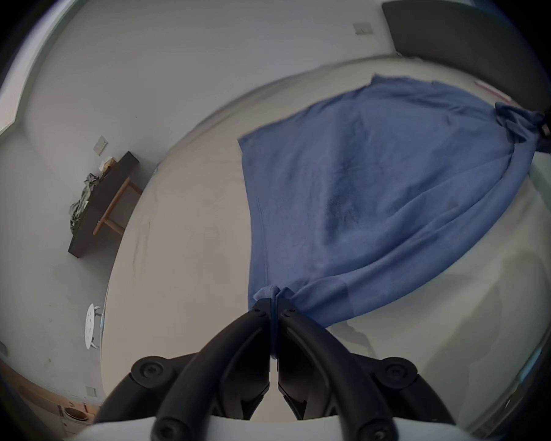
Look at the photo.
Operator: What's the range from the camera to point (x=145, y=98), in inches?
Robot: 29.9 inches
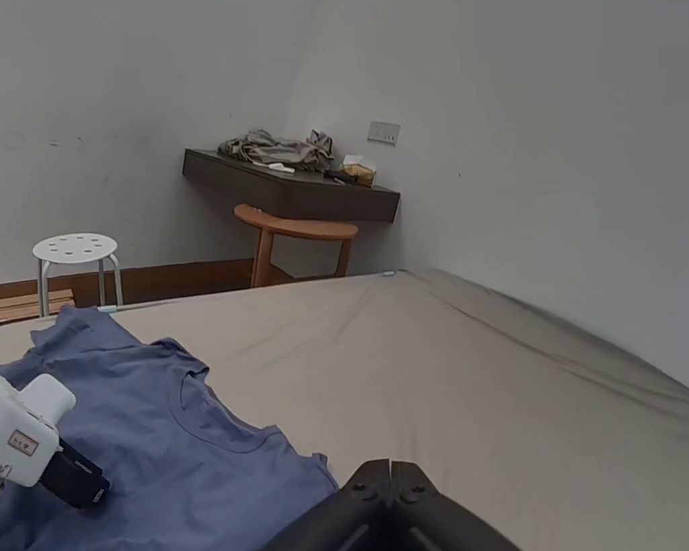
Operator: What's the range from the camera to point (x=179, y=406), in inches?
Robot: 19.0 inches
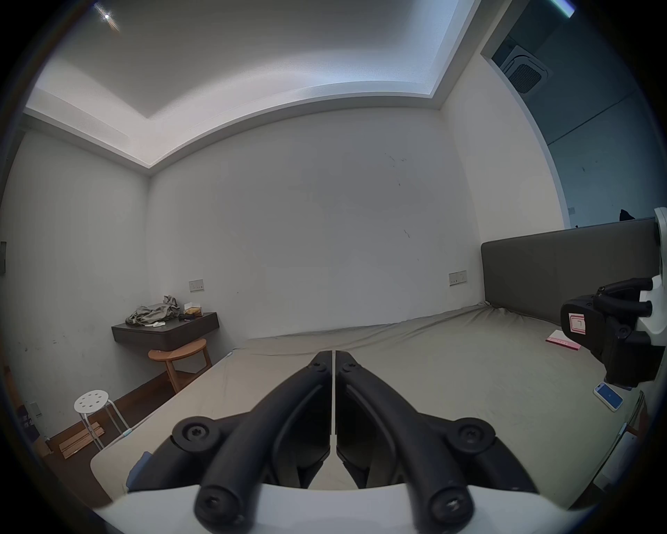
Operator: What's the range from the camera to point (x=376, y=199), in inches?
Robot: 54.9 inches
